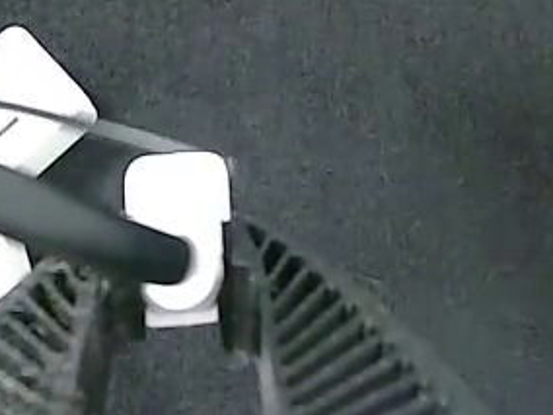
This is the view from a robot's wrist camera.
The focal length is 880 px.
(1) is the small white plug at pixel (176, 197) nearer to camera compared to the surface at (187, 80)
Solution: Yes.
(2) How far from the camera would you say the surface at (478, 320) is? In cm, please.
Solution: About 22.6 centimetres.
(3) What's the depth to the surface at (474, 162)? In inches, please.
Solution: About 9.1 inches.
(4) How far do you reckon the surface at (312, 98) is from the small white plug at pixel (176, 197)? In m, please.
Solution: About 0.110 metres.
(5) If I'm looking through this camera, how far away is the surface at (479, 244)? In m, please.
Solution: About 0.228 metres.
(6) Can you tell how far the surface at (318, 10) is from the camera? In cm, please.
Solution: About 23.6 centimetres.
